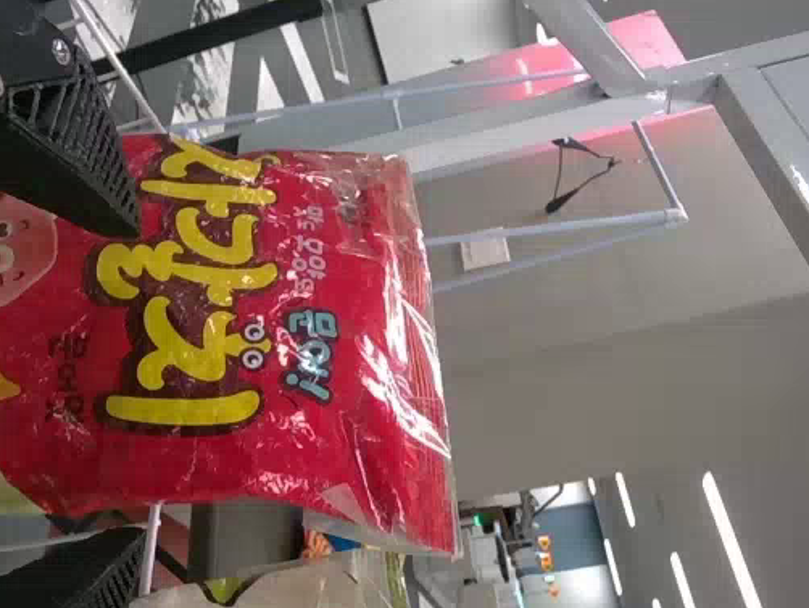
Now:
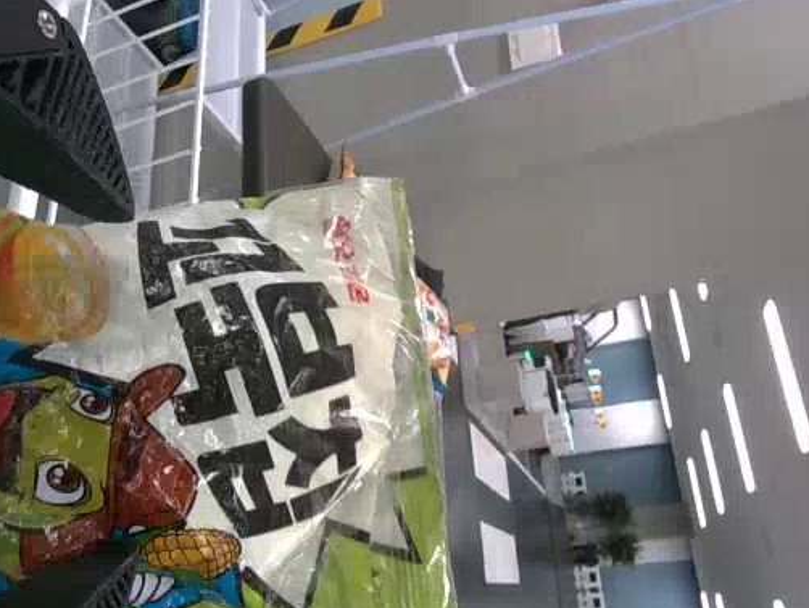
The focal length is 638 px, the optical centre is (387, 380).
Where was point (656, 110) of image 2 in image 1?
[600, 315]
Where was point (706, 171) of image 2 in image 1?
[649, 370]
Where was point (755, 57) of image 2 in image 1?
[684, 273]
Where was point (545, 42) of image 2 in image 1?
[495, 250]
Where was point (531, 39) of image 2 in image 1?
[482, 248]
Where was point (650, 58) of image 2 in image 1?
[591, 269]
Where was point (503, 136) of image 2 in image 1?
[457, 331]
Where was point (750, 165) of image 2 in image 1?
[688, 366]
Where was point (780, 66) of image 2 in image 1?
[707, 283]
